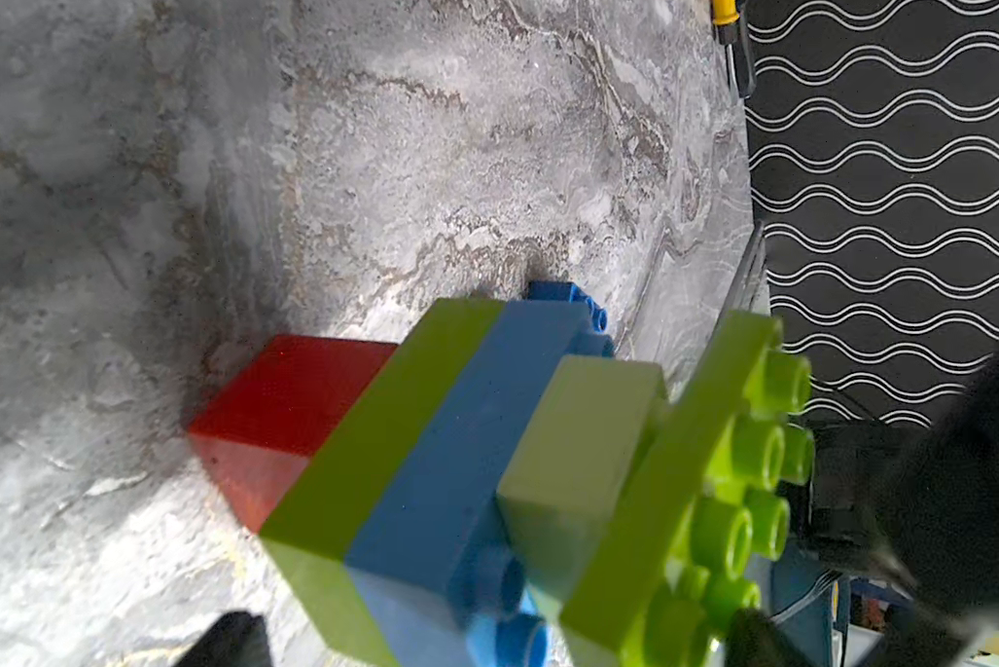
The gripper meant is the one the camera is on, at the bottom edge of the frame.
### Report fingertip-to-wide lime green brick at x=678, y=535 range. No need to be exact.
3 centimeters.

